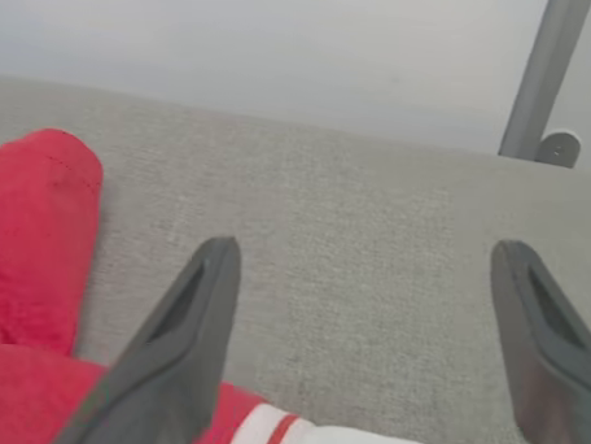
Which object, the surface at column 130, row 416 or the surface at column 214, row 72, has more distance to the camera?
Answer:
The surface at column 214, row 72
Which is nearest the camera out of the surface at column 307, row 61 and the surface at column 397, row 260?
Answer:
The surface at column 397, row 260
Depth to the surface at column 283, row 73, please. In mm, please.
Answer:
Roughly 573 mm
